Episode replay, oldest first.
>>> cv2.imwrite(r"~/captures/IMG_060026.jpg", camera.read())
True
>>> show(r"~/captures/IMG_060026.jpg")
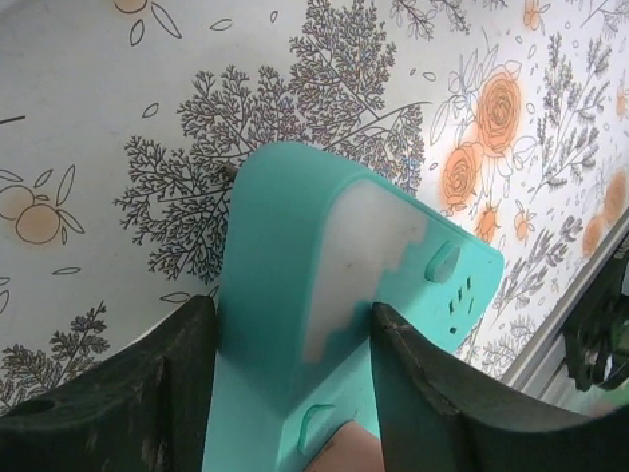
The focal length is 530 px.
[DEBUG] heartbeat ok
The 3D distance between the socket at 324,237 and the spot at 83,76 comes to 71 millimetres.
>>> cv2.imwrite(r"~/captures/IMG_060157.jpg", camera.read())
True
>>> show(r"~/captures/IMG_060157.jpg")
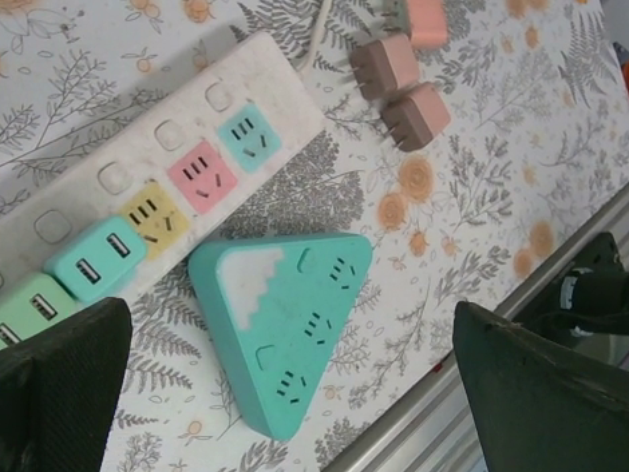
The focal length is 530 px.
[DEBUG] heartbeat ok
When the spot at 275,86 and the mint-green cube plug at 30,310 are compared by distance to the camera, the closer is the mint-green cube plug at 30,310.
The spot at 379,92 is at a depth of 412 millimetres.
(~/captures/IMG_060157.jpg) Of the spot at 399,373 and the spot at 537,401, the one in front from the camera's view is the spot at 537,401.
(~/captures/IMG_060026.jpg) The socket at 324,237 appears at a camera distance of 117 millimetres.
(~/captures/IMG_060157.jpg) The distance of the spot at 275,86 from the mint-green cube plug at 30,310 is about 206 millimetres.
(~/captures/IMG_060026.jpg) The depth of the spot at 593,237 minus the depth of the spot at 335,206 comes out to 254 millimetres.
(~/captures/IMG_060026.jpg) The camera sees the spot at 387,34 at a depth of 195 millimetres.
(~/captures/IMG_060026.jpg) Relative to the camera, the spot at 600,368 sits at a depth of 402 millimetres.
